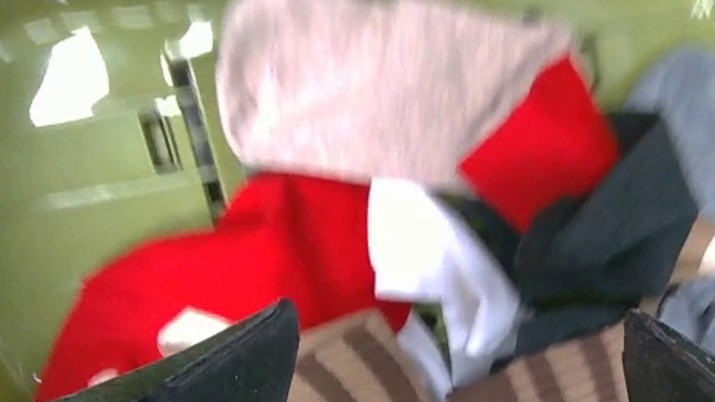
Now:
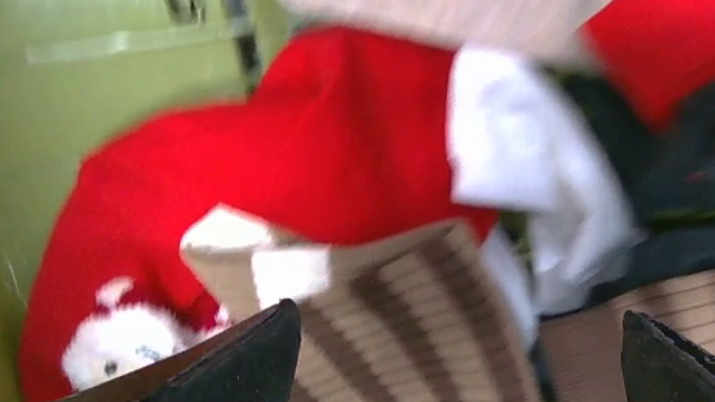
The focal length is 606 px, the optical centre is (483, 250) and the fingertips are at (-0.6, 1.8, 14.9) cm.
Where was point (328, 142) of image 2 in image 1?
[274, 258]
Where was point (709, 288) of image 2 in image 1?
[578, 355]
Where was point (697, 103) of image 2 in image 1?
[546, 214]
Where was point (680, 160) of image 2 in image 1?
[532, 258]
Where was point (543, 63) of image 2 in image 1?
[436, 191]
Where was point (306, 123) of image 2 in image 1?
[257, 243]
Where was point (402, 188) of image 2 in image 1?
[334, 289]
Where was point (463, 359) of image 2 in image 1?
out of view
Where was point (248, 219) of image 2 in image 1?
[212, 318]
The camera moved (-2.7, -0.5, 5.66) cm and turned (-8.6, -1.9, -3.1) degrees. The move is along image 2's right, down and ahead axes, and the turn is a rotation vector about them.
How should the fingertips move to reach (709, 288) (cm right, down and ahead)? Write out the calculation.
In image 1: (578, 355)
Lens distortion: small
Without the rotation = (578, 355) rotated by (8.6, 1.9, 3.1) degrees = (594, 269)
Shift in x = 594 - 709 = -115 px
Pixels from centre = 594 - 483 = 111 px
Depth = (focal length * move right - pixels from centre * move ahead) / shift = (606 * (-2.7) - 111 * 5.66) / (-115) = (-1636.2 - 628.26) / (-115) = -2264.46 / (-115) = 19.7 cm
Right of the camera = (x - centre x) * depth / focal length = (709 - 483) * 19.7 / 606 = 7.3 cm
Down from the camera = (y - centre y) * depth / focal length = (288 - 250) * 19.7 / 606 = 1.2 cm
Offset = (right, down, depth) - fingertips = (7.3, 1.2, 19.7) - (-0.6, 1.8, 14.9) = (7.9, -0.6, 4.8) cm
If I closed now, would that point be between the fingertips? no
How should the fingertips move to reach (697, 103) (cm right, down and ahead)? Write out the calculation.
In image 1: (546, 214)
Lens distortion: small
Without the rotation = (546, 214) rotated by (8.6, 1.9, 3.1) degrees = (572, 125)
Shift in x = 572 - 697 = -125 px
Pixels from centre = 572 - 483 = 89 px
Depth = (focal length * move right - pixels from centre * move ahead) / shift = (606 * (-2.7) - 89 * 5.66) / (-125) = (-1636.2 - 503.74) / (-125) = -2139.94 / (-125) = 17.1 cm
Right of the camera = (x - centre x) * depth / focal length = (697 - 483) * 17.1 / 606 = 6.0 cm
Down from the camera = (y - centre y) * depth / focal length = (103 - 250) * 17.1 / 606 = -4.1 cm
Offset = (right, down, depth) - fingertips = (6.0, -4.1, 17.1) - (-0.6, 1.8, 14.9) = (6.6, -5.9, 2.2) cm
If I closed now, would that point be between the fingertips? no
